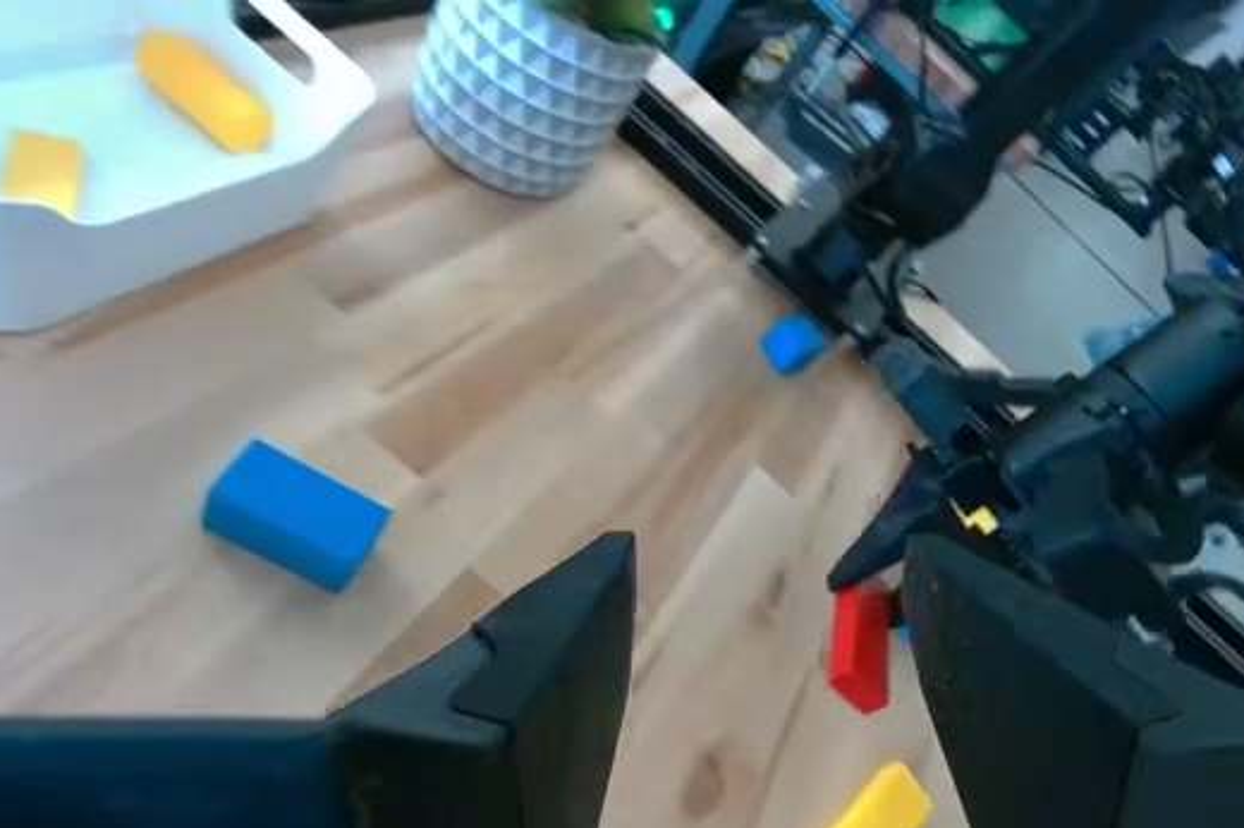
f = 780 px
What's the depth of the white plastic bin located at x=185, y=202 in this frame?
32.6 cm
Grasp planning: width of the small blue block located at x=281, y=510?
4.0 cm
please estimate depth for the small blue block located at x=281, y=510
30.0 cm
How long would the small blue block located at x=281, y=510 be if I held it up to a ruler?
6.2 cm
